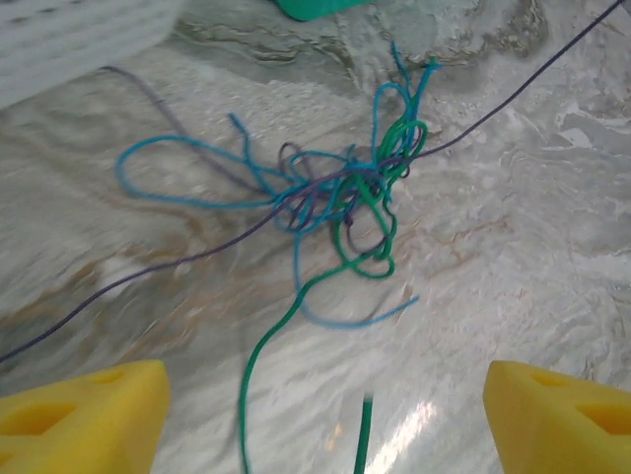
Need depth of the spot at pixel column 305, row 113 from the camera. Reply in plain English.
About 24 cm.
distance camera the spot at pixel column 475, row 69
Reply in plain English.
Approximately 31 cm.
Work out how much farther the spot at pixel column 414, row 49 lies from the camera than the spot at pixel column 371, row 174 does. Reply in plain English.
The spot at pixel column 414, row 49 sits 8 cm further back.
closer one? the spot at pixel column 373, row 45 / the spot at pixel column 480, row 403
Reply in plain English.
The closer one is the spot at pixel column 480, row 403.
